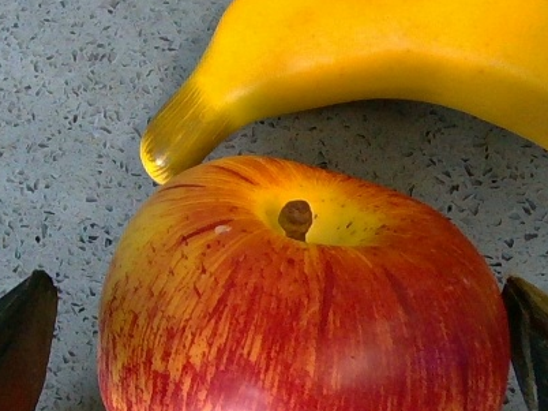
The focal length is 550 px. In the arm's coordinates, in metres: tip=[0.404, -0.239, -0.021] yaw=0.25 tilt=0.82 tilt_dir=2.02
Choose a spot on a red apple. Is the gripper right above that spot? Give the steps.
Red apple: at (334, 363)
Where the gripper would land: (270, 292)
Gap right in the image ≈ 0.011 m
Gap up in the image ≈ -0.011 m
Image right, in the arm's axes = (cos(yaw), sin(yaw)) = (cos(0.25), sin(0.25)) = (0.969, 0.247)
Image up, in the arm's axes = (-sin(yaw), cos(yaw)) = (-0.247, 0.969)
Move = gap right * image right + gap up * image up = 0.011 * (0.969, 0.247) + (-0.011) * (-0.247, 0.969) = (0.013, -0.008) m
Goal = tip + move = (0.404, -0.239) + (0.013, -0.008) = (0.417, -0.247) m
Distance to move = sqrt(0.013^2 + (-0.008)^2) = 0.015 m
Lined up (within 0.02 m)? 0.015 < 0.02, so yes
